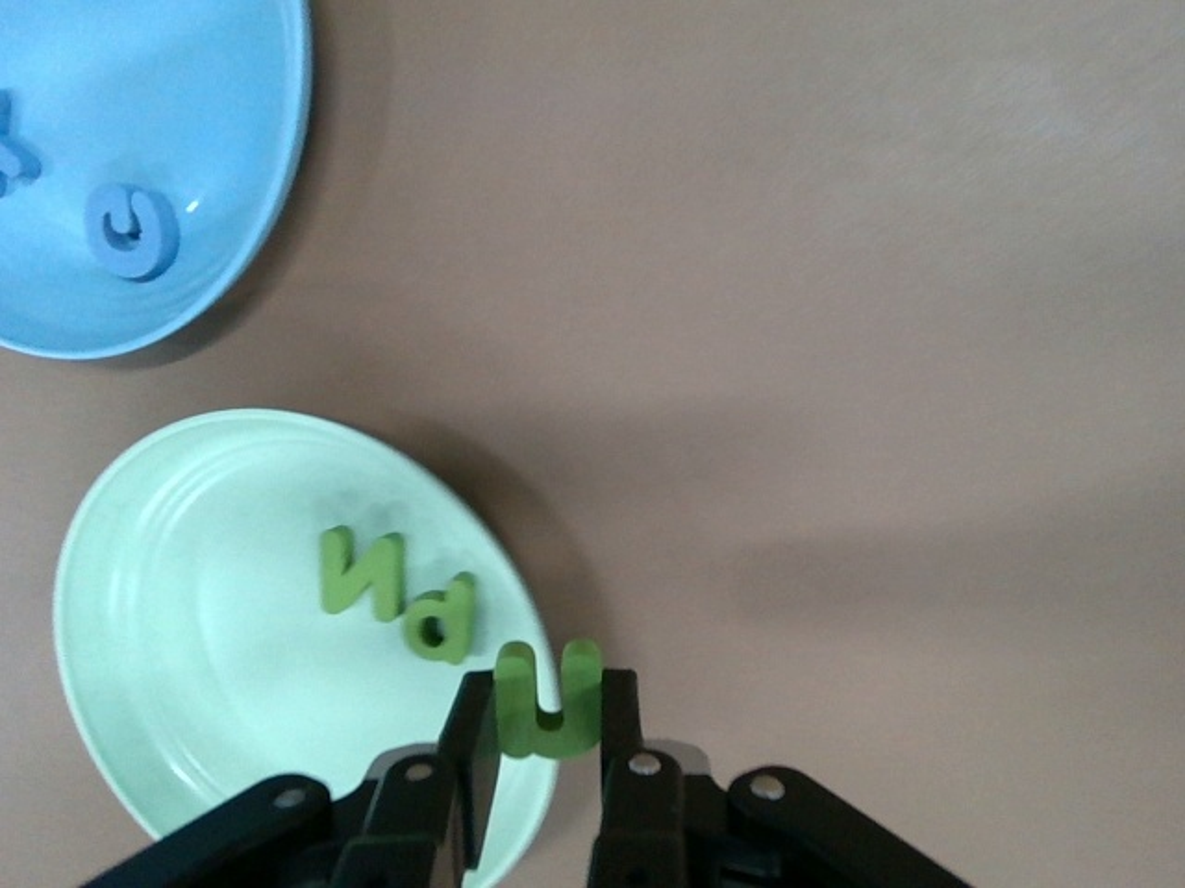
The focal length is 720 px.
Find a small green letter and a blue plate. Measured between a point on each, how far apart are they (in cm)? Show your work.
Small green letter: at (437, 620), depth ~ 25.7 cm
Blue plate: at (174, 100), depth ~ 24.3 cm
Offset across the image ~ 20.1 cm
Depth offset = 25.7 - 24.3 = 1.4 cm
Straight-line distance = sqrt(offset across the image**2 + depth offset**2) = sqrt(20.1**2 + 1.4**2) = 20.1 cm
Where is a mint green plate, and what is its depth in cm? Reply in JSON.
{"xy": [212, 679], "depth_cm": 28.9}
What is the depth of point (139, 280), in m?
0.25
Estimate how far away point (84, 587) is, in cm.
26.9
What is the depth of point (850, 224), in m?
0.21
